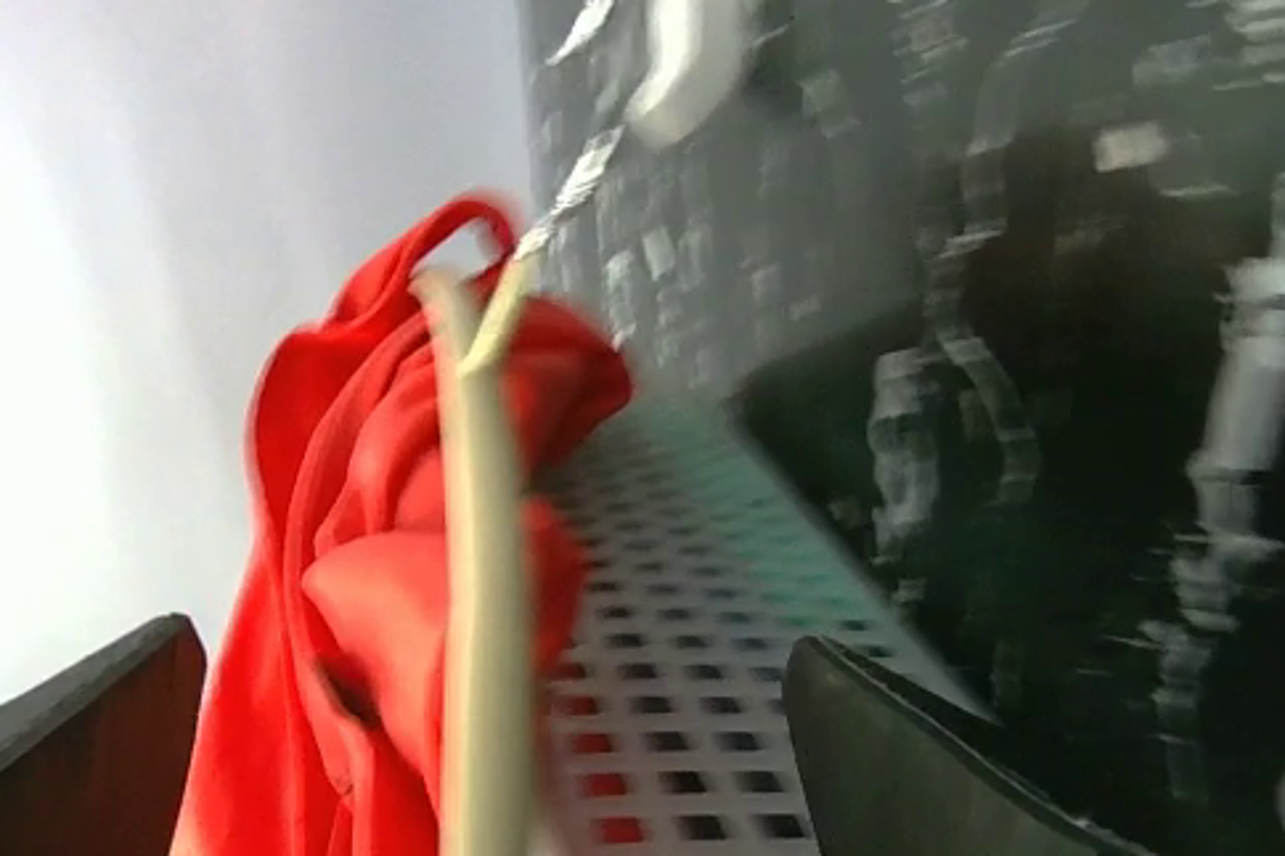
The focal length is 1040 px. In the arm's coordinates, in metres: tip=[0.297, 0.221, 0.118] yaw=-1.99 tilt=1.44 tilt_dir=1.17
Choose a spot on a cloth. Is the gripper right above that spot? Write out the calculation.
Cloth: pixel (308, 849)
Spot straight below the gripper: (1194, 565)
Error right in the image ≈ -0.027 m
Error up in the image ≈ -0.133 m
Image right, in the arm's axes = (cos(yaw), sin(yaw)) = (cos(-1.99), sin(-1.99)) = (-0.407, -0.913)
Image up, in the arm's axes = (-sin(yaw), cos(yaw)) = (0.913, -0.407)
Move = error right × image right + error up × image up = -0.027 × (-0.407, -0.913) + (-0.133) × (0.913, -0.407) = (-0.110, 0.079) m
New position = tip + move = (0.297, 0.221) + (-0.110, 0.079) = (0.187, 0.300) m
Length of the move = √((-0.110)² + 0.079²) = 0.135 m
Lined up (within 0.02 m)? 0.135 ≥ 0.02, so no
